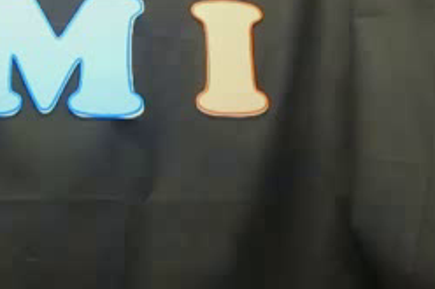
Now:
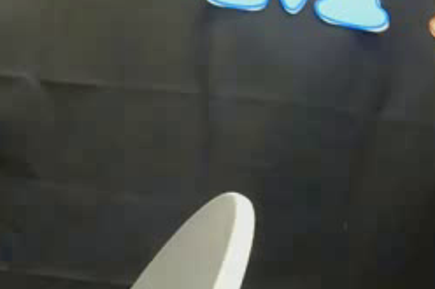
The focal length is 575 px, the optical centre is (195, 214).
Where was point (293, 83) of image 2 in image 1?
[55, 179]
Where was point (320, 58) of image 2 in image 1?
[79, 152]
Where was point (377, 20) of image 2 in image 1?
[132, 106]
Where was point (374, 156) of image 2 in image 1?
[149, 237]
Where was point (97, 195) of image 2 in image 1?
out of view
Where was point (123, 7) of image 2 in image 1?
out of view
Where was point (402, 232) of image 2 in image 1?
out of view
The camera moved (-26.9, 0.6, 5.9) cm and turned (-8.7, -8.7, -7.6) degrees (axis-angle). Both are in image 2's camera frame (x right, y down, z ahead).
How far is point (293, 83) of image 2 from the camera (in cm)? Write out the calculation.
In image 1: (55, 179)
Lens distortion: too large to triangulate
Depth by eye: about 104.9 cm
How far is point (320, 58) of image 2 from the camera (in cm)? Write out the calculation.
In image 1: (79, 152)
Lens distortion: too large to triangulate
Depth by eye: about 105.3 cm
